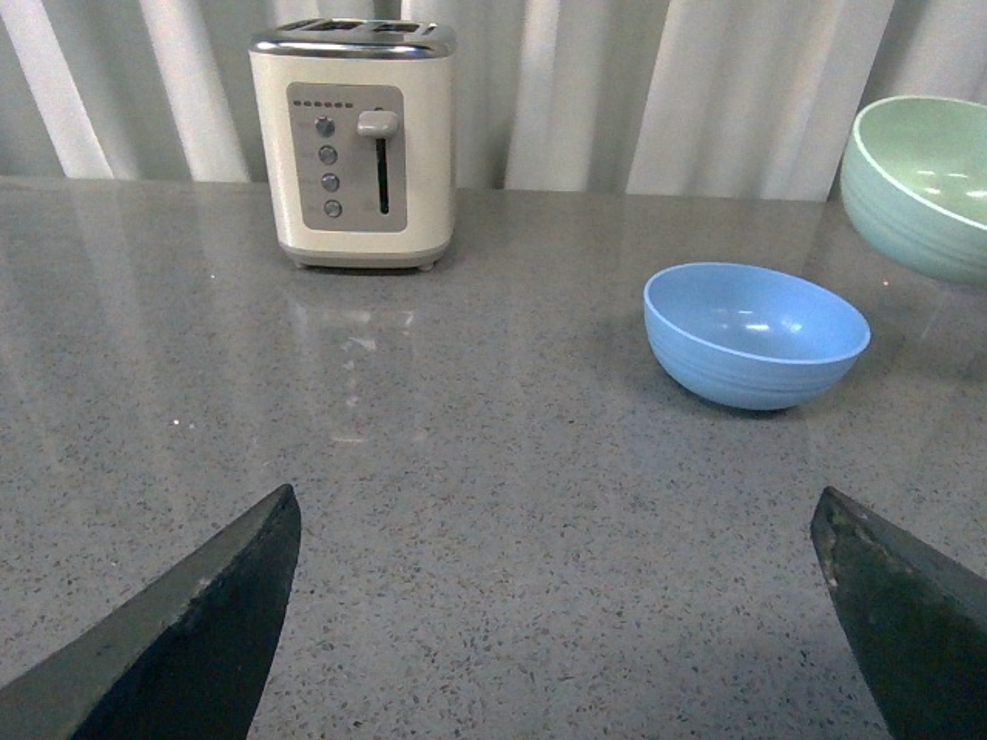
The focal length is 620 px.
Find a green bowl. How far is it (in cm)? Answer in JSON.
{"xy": [930, 208], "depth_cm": 31.4}
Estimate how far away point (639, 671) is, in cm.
22.9
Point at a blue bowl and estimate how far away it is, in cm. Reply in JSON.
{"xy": [751, 338], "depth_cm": 42.2}
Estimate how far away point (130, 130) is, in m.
0.739
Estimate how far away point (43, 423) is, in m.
0.342
